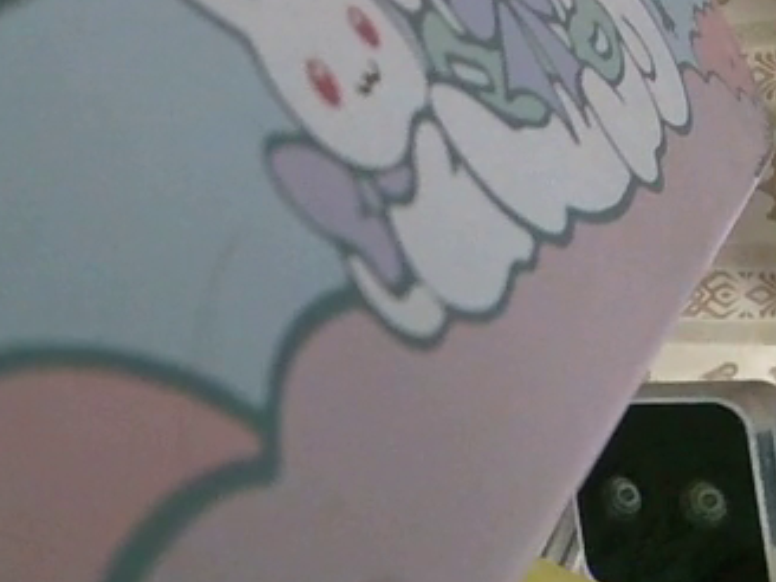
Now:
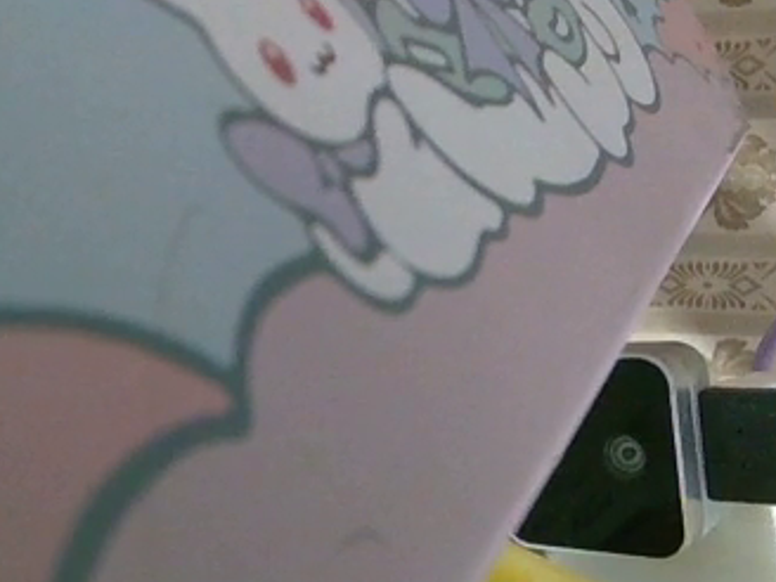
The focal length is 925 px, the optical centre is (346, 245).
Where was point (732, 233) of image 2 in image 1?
out of view
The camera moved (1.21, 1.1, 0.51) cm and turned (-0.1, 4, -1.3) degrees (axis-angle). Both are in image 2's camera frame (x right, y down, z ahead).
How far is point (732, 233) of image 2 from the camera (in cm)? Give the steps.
In image 1: out of view, so can't triangulate
Estimated depth ~ 59.2 cm
